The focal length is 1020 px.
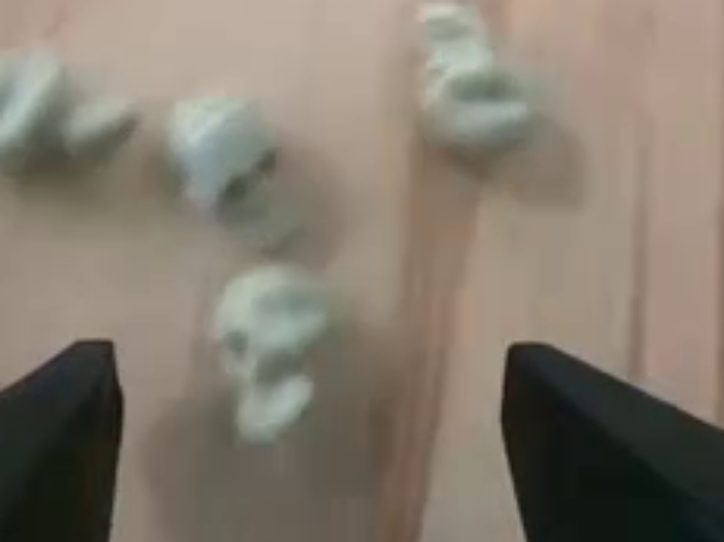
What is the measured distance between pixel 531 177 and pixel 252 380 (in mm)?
45

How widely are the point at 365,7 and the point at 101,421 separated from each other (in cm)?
6.6

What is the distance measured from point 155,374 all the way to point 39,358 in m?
0.013

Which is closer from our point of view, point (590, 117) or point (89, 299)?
point (89, 299)

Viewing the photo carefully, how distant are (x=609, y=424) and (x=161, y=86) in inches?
2.58

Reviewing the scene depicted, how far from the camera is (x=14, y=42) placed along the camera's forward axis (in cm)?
11.6

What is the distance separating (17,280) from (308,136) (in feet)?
0.129

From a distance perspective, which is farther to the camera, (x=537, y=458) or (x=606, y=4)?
(x=606, y=4)

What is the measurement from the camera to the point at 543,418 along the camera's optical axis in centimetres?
9.8

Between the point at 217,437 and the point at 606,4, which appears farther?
the point at 606,4

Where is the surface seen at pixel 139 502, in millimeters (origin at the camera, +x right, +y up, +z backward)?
(-25, -26, -114)

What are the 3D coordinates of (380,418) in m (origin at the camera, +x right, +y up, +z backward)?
(0.002, -0.017, -0.124)

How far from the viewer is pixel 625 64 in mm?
139

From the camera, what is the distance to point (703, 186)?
0.140 m

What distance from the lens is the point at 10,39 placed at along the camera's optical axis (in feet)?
0.381

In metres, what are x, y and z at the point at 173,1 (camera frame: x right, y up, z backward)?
(-0.023, 0.033, -0.122)

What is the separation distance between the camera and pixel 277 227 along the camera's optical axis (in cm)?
12.3

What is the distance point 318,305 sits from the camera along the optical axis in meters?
0.121

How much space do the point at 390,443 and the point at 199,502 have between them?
2.4 centimetres

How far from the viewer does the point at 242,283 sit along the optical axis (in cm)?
11.8

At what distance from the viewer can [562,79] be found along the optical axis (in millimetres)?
136
